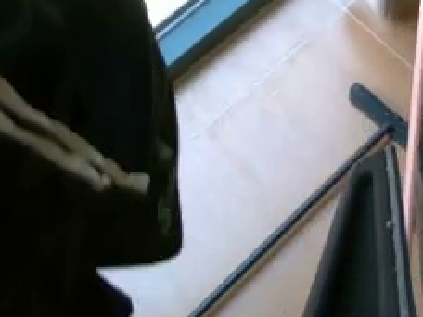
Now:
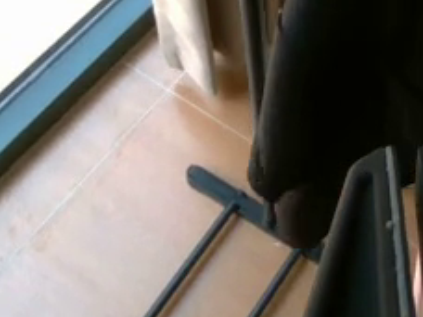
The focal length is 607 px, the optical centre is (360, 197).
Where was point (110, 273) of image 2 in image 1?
[269, 169]
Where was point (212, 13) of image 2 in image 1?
out of view
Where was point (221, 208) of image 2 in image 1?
[376, 128]
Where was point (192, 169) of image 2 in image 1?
[355, 87]
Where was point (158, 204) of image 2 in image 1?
[320, 115]
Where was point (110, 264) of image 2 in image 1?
[270, 161]
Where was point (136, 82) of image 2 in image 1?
out of view
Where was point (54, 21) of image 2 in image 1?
out of view
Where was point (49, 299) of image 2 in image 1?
[215, 182]
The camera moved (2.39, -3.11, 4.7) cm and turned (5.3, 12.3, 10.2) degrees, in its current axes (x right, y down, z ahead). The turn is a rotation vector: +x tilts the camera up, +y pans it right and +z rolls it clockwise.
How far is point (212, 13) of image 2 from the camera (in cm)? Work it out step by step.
In image 1: out of view, so can't triangulate
Estimated depth ≈ 112.9 cm
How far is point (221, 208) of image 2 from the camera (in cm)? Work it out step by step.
In image 1: (376, 128)
Lens distortion: small
Corrected for the turn = (376, 128) rotated by (-5.3, -12.3, -10.2) degrees = (238, 194)
Disparity in x = 238 - 221 = 17 px
Pixels from centre = 238 - 360 = -122 px
Depth = (focal length · move right - pixels from centre · move ahead) / disparity = (607 · 2.39 - (-122) · 4.7) / 17 = (1450.73 - (-573.4)) / 17 = 2024.13 / 17 = 119.1 cm
